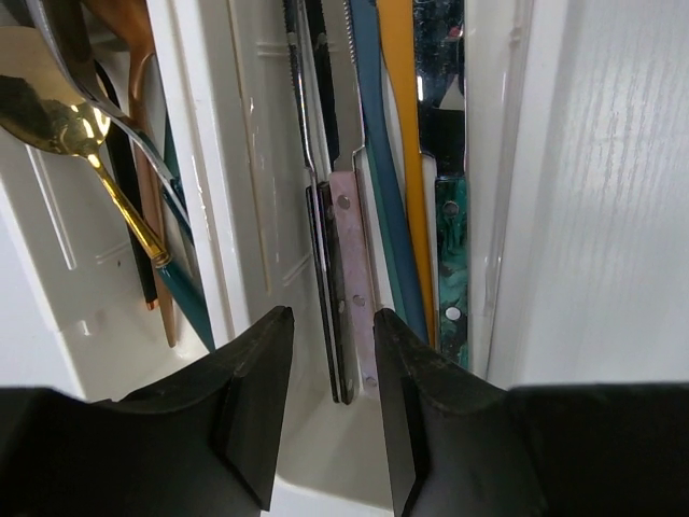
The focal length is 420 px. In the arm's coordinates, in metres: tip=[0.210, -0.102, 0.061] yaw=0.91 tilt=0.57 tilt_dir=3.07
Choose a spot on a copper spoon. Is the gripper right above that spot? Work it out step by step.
Copper spoon: pixel (125, 16)
Where the gripper would land: (362, 269)
Error right in the image ≈ -0.075 m
Error up in the image ≈ 0.095 m
Image right, in the arm's axes = (cos(yaw), sin(yaw)) = (cos(0.91), sin(0.91)) = (0.614, 0.790)
Image up, in the arm's axes = (-sin(yaw), cos(yaw)) = (-0.790, 0.614)
Move = error right · image right + error up · image up = -0.075 · (0.614, 0.790) + 0.095 · (-0.790, 0.614) = (-0.121, -0.001) m
Goal = tip + move = (0.210, -0.102) + (-0.121, -0.001) = (0.089, -0.103) m
Length of the move = √((-0.121)² + (-0.001)²) = 0.121 m
Lined up (within 0.02 m)? 0.121 ≥ 0.02, so no
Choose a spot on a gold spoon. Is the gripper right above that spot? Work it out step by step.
Gold spoon: pixel (44, 112)
Where the gripper would land: (362, 269)
Error right in the image ≈ -0.109 m
Error up in the image ≈ 0.065 m
Image right, in the arm's axes = (cos(yaw), sin(yaw)) = (cos(0.91), sin(0.91)) = (0.614, 0.790)
Image up, in the arm's axes = (-sin(yaw), cos(yaw)) = (-0.790, 0.614)
Move = error right · image right + error up · image up = -0.109 · (0.614, 0.790) + 0.065 · (-0.790, 0.614) = (-0.118, -0.046) m
Goal = tip + move = (0.210, -0.102) + (-0.118, -0.046) = (0.092, -0.148) m
Length of the move = √((-0.118)² + (-0.046)²) = 0.127 m
Lined up (within 0.02 m)? 0.127 ≥ 0.02, so no
